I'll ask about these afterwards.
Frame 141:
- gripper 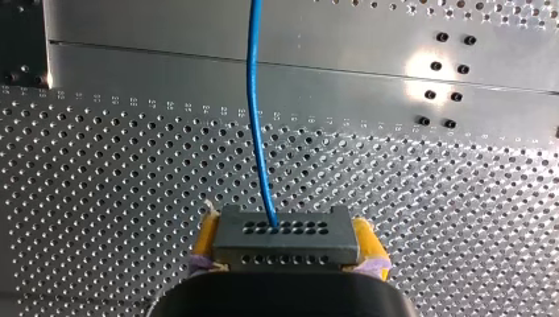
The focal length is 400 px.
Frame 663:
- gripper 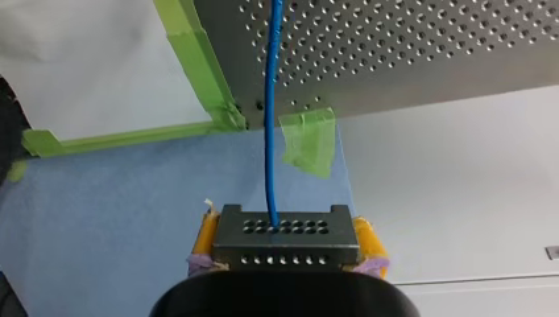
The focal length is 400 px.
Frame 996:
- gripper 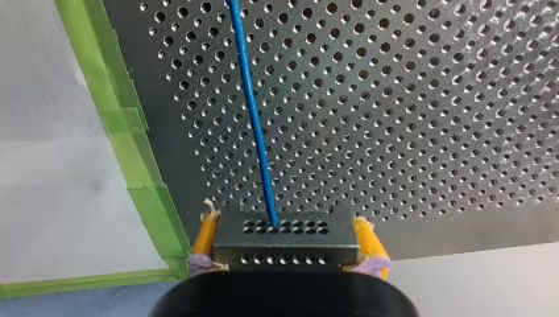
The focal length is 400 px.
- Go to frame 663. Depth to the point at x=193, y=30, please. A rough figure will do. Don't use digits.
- forty-two centimetres
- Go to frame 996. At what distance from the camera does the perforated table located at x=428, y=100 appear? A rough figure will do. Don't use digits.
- thirty-six centimetres
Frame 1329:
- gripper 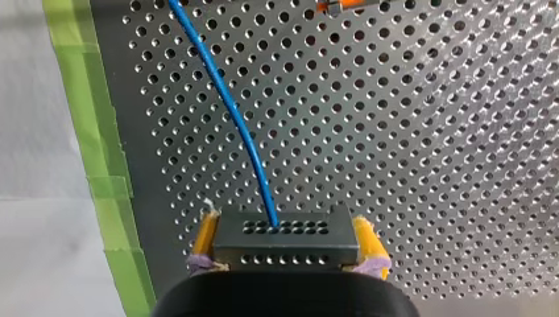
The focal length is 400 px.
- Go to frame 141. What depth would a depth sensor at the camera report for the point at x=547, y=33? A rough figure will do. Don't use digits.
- forty-two centimetres
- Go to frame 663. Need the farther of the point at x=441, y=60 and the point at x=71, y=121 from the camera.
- the point at x=71, y=121
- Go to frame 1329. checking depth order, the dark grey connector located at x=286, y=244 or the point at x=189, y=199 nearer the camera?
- the dark grey connector located at x=286, y=244
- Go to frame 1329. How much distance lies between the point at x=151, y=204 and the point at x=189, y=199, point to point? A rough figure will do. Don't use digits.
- four centimetres
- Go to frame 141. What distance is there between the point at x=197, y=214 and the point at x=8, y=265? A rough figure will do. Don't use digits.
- twenty-five centimetres
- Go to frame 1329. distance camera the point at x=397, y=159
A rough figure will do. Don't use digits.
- thirty-eight centimetres
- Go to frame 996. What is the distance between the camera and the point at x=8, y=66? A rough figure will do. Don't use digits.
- thirty-seven centimetres
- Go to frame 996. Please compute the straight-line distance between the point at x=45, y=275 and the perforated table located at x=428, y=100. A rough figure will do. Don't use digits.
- fifty-one centimetres
